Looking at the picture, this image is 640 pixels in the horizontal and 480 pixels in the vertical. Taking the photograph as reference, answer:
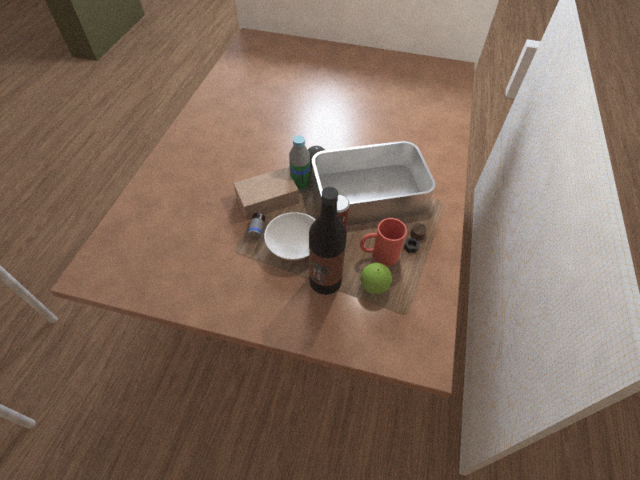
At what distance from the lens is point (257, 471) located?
1.32 m

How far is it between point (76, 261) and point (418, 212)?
0.85 m

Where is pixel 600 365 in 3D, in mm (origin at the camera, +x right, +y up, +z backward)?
(463, -207, -697)

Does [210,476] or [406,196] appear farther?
[210,476]

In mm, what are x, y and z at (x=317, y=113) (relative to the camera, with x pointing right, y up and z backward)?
(-9, 410, -1365)

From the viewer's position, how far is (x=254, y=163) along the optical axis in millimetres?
1222

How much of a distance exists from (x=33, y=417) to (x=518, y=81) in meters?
2.75

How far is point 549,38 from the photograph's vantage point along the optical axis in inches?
53.89

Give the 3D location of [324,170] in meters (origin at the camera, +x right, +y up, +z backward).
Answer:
(0.012, 0.196, -1.182)

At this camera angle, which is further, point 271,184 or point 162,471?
point 162,471

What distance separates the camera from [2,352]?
60.45 inches

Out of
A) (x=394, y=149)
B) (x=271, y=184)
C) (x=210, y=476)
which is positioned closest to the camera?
(x=271, y=184)

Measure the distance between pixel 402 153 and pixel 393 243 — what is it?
357 millimetres

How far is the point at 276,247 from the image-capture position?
3.390 ft

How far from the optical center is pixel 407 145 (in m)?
1.16

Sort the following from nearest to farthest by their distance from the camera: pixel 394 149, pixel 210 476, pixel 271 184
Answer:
pixel 271 184 < pixel 394 149 < pixel 210 476

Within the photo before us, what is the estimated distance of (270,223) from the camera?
1.04 metres

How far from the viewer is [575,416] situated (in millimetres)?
751

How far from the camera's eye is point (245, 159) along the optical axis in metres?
1.23

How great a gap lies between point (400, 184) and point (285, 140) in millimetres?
377

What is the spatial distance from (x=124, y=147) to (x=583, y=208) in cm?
208.4

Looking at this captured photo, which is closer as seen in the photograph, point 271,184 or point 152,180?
point 271,184

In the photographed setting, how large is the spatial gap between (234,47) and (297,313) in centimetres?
113.3
